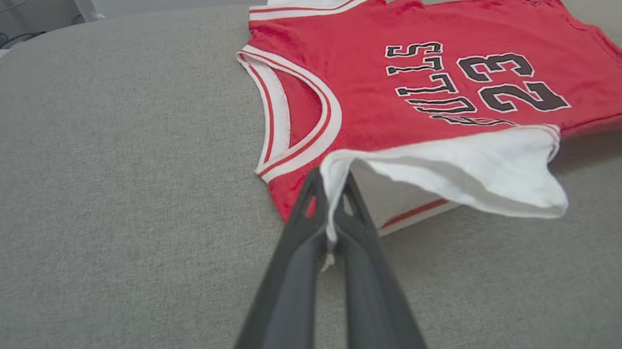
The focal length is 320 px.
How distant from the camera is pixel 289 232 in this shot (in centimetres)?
7.9

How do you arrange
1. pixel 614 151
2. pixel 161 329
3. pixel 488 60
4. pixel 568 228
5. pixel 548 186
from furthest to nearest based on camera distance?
pixel 488 60
pixel 614 151
pixel 568 228
pixel 161 329
pixel 548 186

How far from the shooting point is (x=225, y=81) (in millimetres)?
310

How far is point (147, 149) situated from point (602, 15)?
615mm

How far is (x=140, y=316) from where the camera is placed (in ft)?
0.662

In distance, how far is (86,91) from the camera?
12.09 inches

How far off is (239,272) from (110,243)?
94 mm

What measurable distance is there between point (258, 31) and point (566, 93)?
33.0 cm

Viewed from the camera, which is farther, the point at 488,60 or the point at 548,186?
the point at 488,60

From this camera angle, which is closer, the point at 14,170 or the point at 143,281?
the point at 143,281

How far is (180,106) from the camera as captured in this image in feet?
0.956

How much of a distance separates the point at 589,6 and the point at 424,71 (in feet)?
1.158

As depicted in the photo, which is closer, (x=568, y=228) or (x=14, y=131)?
(x=568, y=228)

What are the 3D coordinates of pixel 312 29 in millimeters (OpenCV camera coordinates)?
(2, -164, 346)

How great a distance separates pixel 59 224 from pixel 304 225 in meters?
0.236

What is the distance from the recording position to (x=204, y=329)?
0.200 metres

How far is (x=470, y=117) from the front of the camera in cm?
27.8

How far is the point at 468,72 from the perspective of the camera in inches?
12.50

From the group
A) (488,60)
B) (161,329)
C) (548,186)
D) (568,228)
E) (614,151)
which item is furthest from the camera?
(488,60)

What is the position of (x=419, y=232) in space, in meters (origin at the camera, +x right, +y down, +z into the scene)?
(0.079, 0.042, 0.233)

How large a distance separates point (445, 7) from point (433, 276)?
35.3 centimetres

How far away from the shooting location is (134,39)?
36.0 centimetres

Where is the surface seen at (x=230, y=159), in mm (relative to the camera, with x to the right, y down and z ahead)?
(-65, -13, 259)
